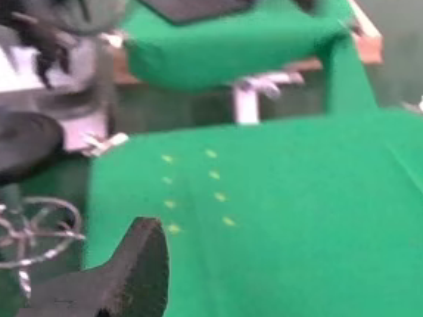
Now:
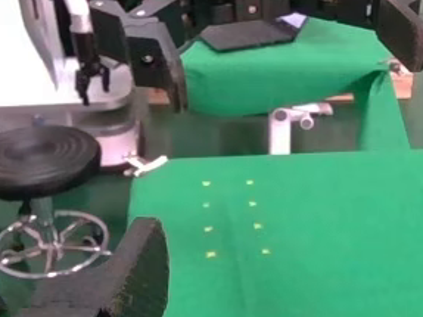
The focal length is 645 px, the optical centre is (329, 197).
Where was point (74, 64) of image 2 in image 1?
[31, 47]
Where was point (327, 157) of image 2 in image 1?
[289, 122]
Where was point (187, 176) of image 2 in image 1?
[148, 151]
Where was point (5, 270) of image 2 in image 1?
out of view
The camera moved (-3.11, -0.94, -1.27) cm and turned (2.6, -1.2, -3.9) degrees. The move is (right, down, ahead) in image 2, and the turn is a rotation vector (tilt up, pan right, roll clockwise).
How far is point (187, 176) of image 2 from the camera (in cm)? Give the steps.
Match in image 1: (148, 151)
Lens distortion: small
With the camera's turn undone = (148, 151) rotated by (-2.6, 1.2, 3.9) degrees = (165, 169)
Shift in x = 165 - 187 = -22 px
Pixels from centre = 165 - 329 = -164 px
Depth = (focal length × move right - pixels from centre × move ahead) / shift = (645 × (-3.11) - (-164) × (-1.27)) / (-22) = (-2005.95 - 208.28) / (-22) = -2214.23 / (-22) = 100.6 cm
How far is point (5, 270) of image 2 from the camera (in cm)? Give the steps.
Match in image 1: out of view, so can't triangulate
Depth by eye ≈ 147.1 cm
